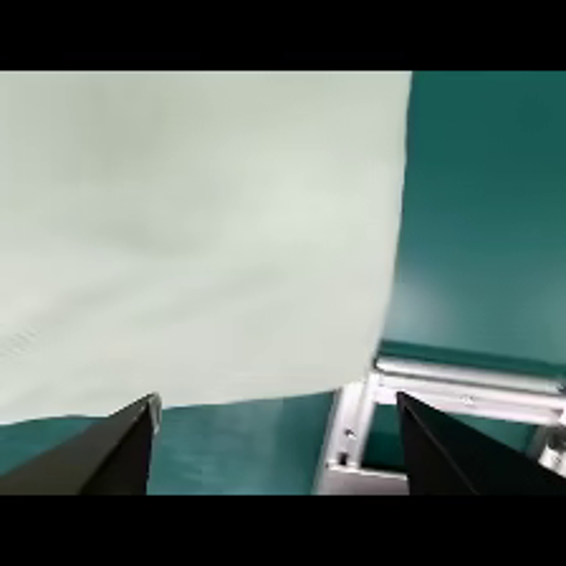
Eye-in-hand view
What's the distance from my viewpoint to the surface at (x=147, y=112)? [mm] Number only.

301

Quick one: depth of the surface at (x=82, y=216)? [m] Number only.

0.328

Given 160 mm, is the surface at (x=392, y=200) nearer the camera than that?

no

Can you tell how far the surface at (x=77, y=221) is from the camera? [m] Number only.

0.329

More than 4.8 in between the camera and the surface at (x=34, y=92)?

yes

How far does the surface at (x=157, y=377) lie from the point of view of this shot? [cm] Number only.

38.8

